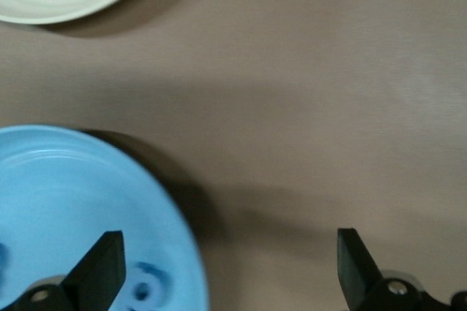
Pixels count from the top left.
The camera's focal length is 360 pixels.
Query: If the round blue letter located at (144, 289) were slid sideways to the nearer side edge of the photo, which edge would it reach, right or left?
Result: left
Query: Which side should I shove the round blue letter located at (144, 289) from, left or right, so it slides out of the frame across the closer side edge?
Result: right
